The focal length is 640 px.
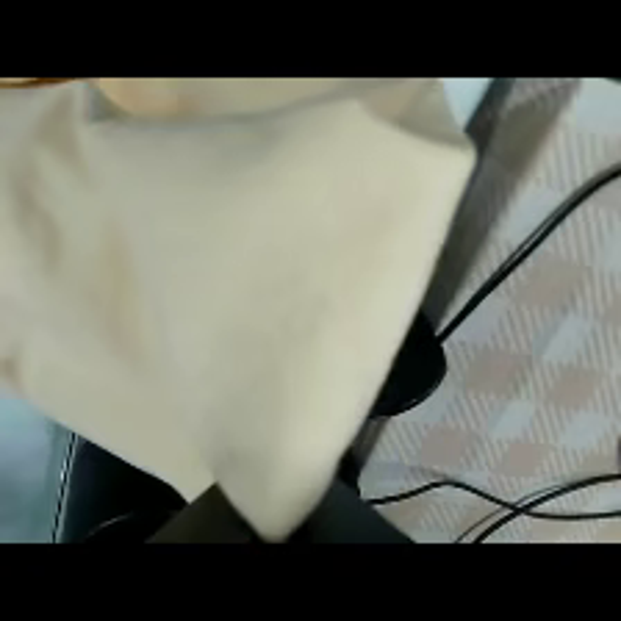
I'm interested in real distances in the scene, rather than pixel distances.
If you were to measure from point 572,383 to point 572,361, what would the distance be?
22 mm

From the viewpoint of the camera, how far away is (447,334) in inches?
17.19

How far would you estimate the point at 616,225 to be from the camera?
0.417 metres

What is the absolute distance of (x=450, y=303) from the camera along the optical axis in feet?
1.409

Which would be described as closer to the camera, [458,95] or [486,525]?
[458,95]

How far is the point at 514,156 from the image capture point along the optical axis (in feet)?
1.243

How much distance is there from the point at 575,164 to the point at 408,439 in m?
0.218

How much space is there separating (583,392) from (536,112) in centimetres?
22.8

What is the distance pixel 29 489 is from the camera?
1.421 ft

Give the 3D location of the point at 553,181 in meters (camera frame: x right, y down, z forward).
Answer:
(0.174, -0.100, 0.391)

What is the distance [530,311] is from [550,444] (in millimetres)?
136

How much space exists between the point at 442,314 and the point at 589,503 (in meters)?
0.263

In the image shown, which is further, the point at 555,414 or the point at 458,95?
the point at 555,414

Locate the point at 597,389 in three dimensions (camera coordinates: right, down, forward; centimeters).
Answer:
(25.3, 3.4, 49.2)

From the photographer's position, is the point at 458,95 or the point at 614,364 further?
the point at 614,364

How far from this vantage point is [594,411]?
1.656 ft

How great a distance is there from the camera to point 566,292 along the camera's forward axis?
43.8 cm

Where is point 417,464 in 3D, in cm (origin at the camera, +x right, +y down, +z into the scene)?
(11.5, 9.3, 49.6)

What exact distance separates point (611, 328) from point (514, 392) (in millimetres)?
81

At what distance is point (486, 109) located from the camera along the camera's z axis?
0.365 metres

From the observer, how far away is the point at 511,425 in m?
0.495
